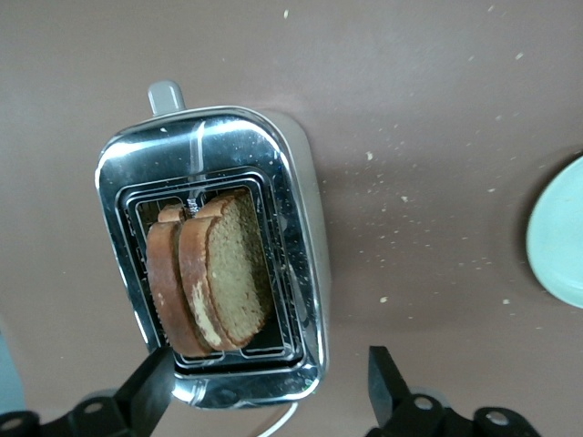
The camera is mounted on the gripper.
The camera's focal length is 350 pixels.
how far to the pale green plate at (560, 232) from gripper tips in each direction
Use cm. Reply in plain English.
The hand-frame displacement from the fingertips to the pale green plate at (560, 232) is 31.8 cm right, 2.9 cm up and 24.5 cm forward.
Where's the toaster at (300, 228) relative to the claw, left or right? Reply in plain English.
To line up with the toaster at (300, 228), the gripper must shift right.
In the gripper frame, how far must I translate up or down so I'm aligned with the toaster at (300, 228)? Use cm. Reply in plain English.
The up/down offset of the toaster at (300, 228) from the tool axis, in the end effector's frame, is 4.9 cm up.
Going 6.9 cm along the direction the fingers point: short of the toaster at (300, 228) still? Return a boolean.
true
